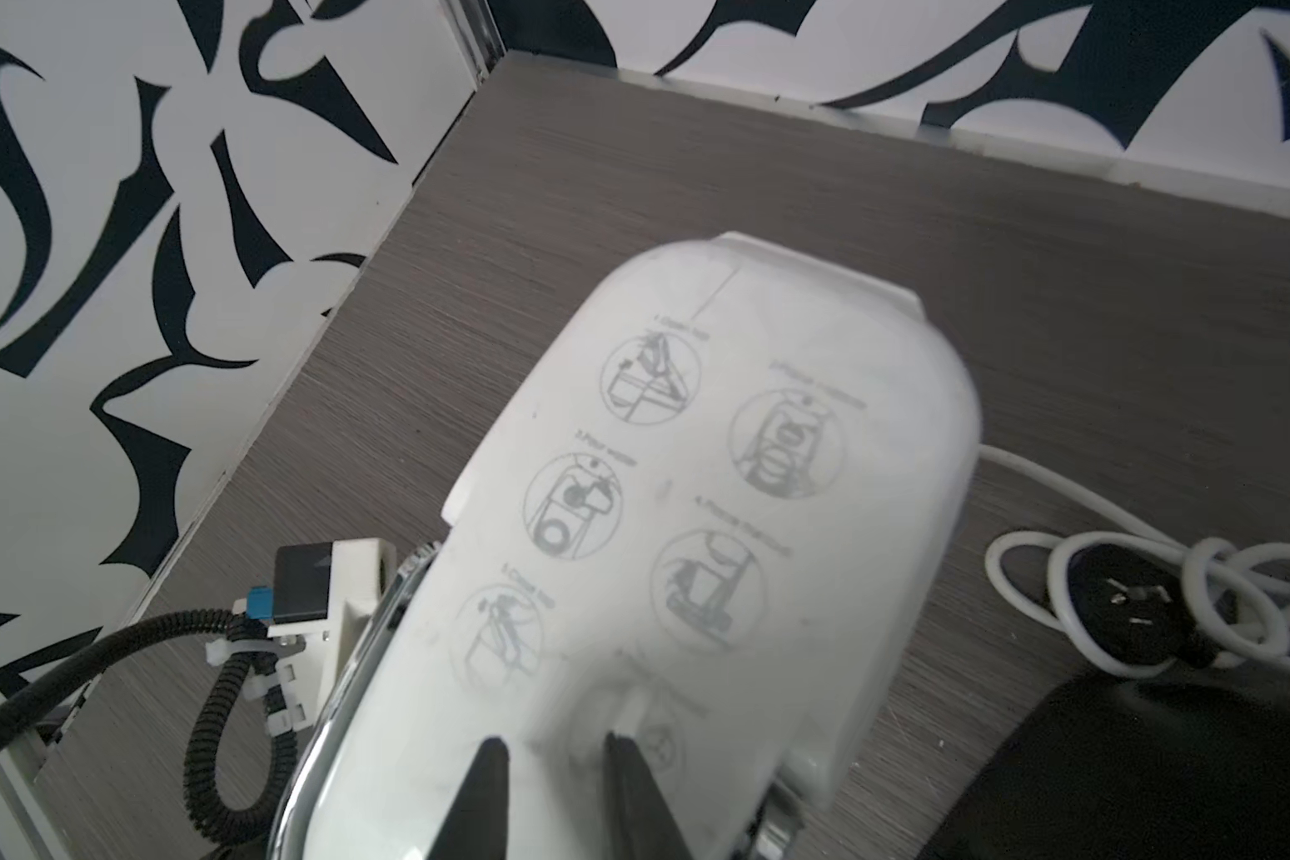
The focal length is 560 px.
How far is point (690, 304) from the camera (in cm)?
13.3
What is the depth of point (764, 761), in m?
0.098
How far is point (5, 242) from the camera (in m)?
0.360
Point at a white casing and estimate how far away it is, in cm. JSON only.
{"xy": [731, 468], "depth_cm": 11.6}
